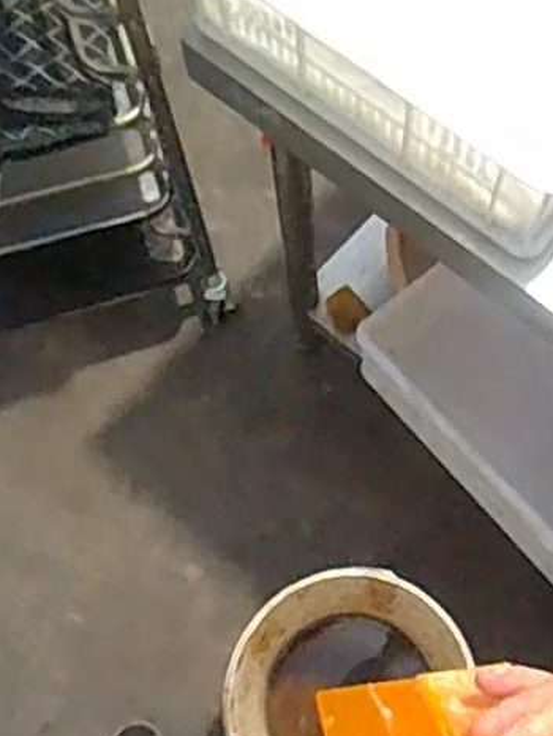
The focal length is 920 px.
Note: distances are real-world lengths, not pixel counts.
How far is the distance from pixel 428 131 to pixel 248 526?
92.8 cm

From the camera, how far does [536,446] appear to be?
114.9cm

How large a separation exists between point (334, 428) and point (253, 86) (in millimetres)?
764

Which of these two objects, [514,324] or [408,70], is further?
[514,324]

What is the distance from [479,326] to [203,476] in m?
0.617

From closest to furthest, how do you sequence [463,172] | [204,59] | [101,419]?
[463,172] < [204,59] < [101,419]

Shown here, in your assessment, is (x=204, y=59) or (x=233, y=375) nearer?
(x=204, y=59)

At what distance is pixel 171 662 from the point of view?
149.0cm

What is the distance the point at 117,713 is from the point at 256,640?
1.373 feet

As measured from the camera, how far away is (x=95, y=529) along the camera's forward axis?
1.566 meters

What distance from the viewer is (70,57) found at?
1127 mm

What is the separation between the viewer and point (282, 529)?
5.018 feet

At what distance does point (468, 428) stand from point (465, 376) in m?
0.068

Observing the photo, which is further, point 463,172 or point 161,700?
point 161,700

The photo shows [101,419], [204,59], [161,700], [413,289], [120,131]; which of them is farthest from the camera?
[101,419]

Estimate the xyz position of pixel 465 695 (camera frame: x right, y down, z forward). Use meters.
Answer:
(0.102, 0.176, 0.486)

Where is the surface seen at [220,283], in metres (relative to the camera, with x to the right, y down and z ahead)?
(-0.095, -0.148, 1.627)

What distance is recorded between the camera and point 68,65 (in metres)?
1.128

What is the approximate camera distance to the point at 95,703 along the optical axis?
147.4 centimetres

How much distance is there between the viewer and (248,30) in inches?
32.86

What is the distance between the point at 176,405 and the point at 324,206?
0.441 metres

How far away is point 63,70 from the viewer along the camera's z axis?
1.124m

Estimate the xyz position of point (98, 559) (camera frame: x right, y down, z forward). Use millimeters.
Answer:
(-287, 315, 1546)
